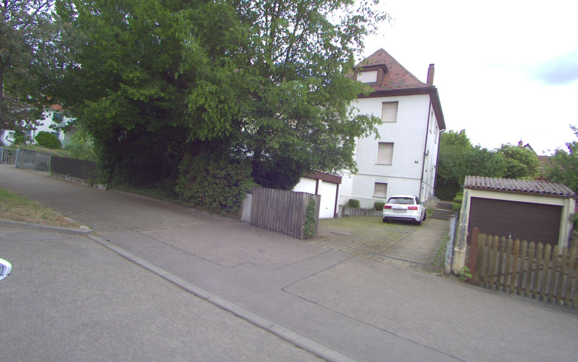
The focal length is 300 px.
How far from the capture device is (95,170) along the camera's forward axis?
13.8 m

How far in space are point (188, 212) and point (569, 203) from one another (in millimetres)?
13562

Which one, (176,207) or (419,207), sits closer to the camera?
(176,207)

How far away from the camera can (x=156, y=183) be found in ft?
47.9

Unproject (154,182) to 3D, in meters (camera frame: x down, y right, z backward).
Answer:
(-0.33, -6.67, -14.64)

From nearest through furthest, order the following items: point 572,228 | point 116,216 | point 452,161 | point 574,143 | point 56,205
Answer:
point 116,216 → point 56,205 → point 572,228 → point 574,143 → point 452,161

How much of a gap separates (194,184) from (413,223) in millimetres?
11154

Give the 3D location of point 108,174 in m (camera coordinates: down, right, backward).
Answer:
(-0.63, -7.95, -12.98)

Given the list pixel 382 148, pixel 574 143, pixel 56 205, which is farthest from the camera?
pixel 382 148

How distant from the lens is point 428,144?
71.5 ft

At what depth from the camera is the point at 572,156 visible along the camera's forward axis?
44.6 feet

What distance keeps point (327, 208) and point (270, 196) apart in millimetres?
10037

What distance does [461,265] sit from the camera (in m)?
6.13

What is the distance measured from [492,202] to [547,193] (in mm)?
1728

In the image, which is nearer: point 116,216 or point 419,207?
point 116,216

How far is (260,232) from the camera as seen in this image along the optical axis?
8109 mm

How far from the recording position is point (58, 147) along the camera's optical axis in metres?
32.7

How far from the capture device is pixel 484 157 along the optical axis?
74.0 ft

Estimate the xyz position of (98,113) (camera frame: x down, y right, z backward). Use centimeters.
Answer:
(-187, -494, -764)

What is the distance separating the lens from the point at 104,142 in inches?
473

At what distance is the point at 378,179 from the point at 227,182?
14.5m

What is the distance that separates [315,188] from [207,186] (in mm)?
7913

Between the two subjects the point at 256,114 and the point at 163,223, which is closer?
the point at 163,223
